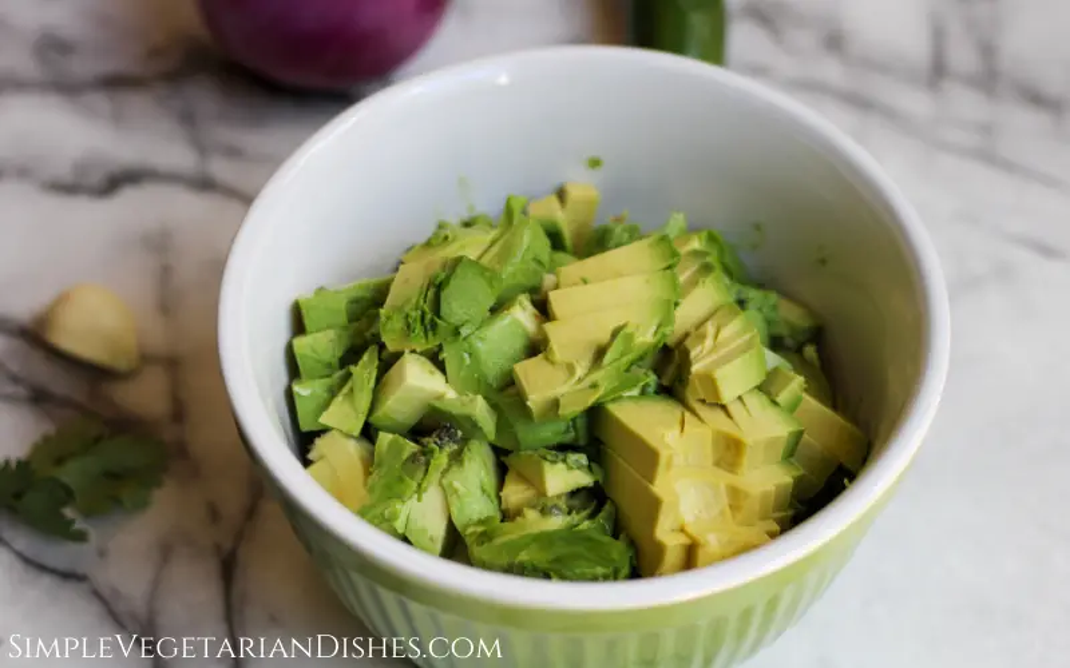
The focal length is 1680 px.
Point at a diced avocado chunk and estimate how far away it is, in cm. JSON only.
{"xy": [555, 555], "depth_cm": 33.8}
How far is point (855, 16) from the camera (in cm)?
54.4
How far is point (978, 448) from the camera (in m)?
0.423
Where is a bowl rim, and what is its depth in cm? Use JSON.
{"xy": [593, 591], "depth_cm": 31.3}
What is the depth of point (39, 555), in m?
0.403
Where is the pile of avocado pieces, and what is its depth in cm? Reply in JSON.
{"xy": [569, 396], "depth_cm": 35.2}
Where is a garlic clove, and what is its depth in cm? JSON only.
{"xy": [94, 327], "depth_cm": 43.4}
